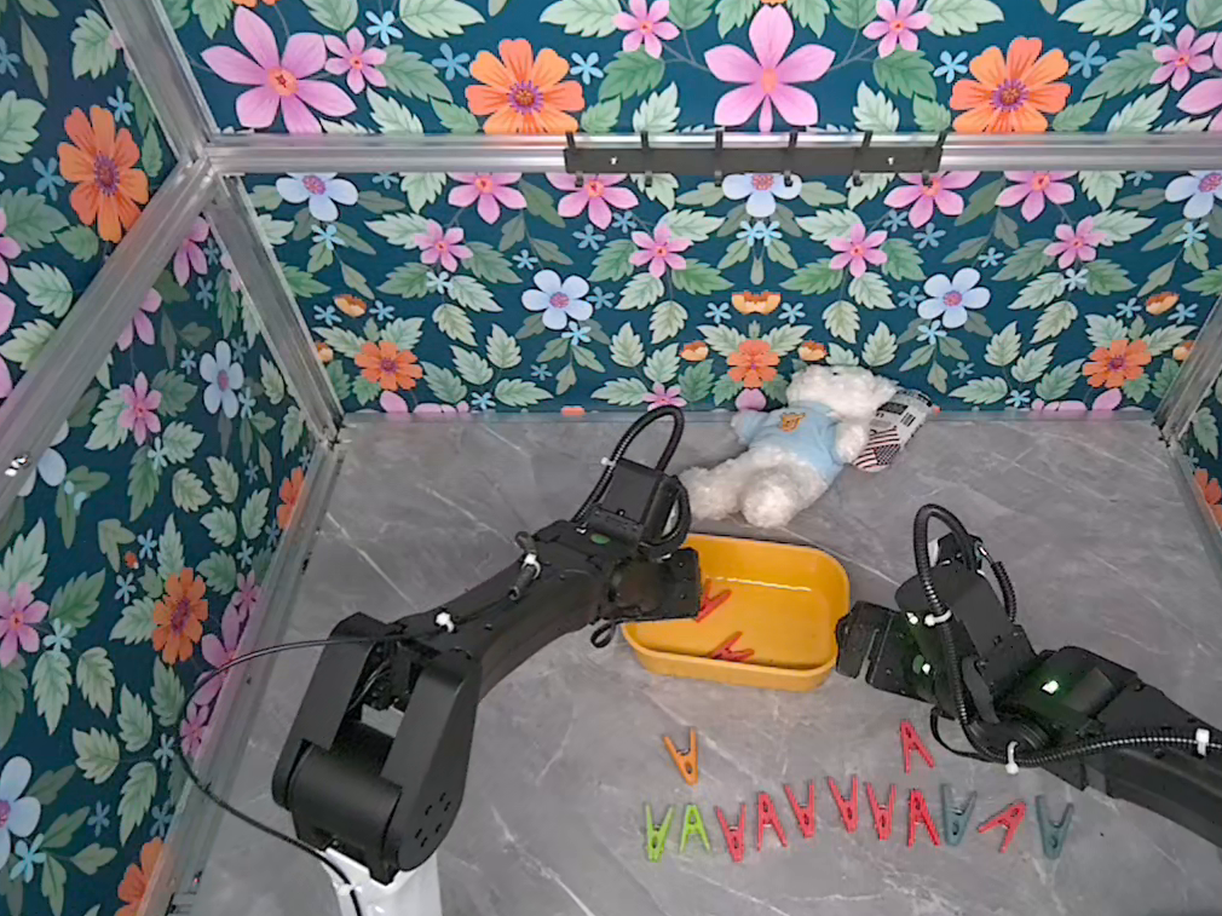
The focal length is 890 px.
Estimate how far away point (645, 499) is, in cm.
76.0
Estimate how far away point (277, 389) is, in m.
1.154
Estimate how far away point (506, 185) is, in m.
0.993
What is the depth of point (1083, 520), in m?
1.126
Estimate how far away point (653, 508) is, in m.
0.778
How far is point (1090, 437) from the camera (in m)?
1.210
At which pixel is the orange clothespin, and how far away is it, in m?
(685, 756), 0.909 m
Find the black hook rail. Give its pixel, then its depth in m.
(647, 161), 0.941 m
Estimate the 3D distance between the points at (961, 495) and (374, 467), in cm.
77.2
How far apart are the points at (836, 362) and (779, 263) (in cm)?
17.1
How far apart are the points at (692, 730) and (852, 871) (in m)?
0.209
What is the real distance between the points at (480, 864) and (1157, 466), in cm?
96.3
